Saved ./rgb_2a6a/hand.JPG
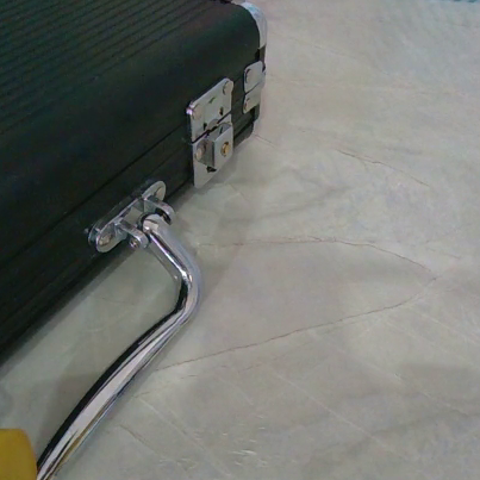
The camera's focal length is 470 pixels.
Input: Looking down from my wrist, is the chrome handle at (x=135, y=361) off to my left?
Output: Yes
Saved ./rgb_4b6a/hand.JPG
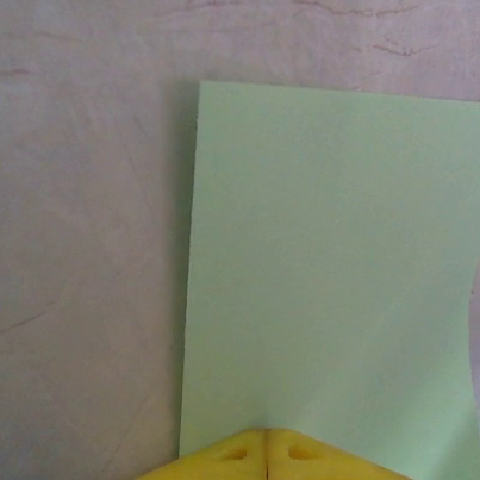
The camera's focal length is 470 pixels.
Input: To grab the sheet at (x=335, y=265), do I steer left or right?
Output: Right
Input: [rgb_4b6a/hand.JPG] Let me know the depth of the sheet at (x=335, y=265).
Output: Approx. 8.8 cm
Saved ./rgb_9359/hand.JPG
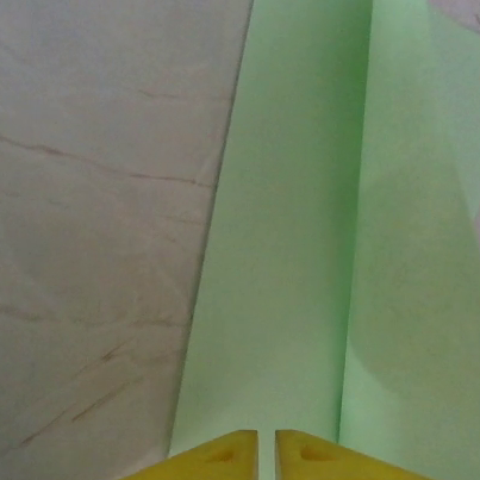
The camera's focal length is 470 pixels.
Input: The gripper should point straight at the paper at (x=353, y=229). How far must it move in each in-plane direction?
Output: 2.1 cm to the right / 3.4 cm up
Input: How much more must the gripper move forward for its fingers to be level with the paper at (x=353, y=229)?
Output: Approx. 3.6 cm
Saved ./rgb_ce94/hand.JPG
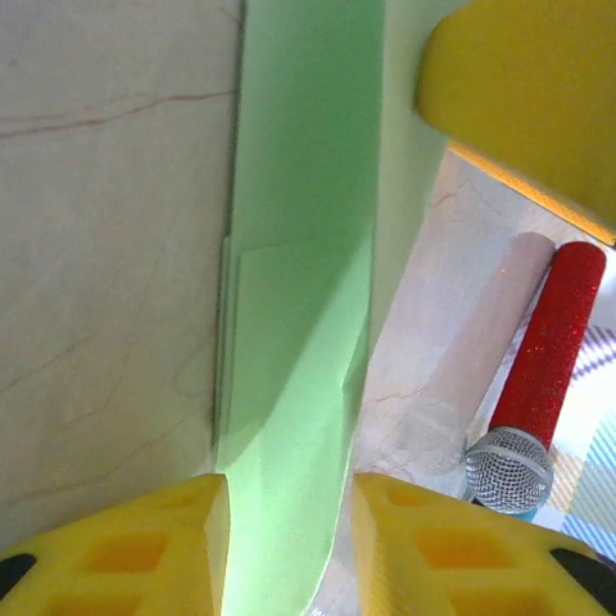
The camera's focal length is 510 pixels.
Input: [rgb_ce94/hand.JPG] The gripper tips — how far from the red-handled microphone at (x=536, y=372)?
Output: Approx. 31.1 cm
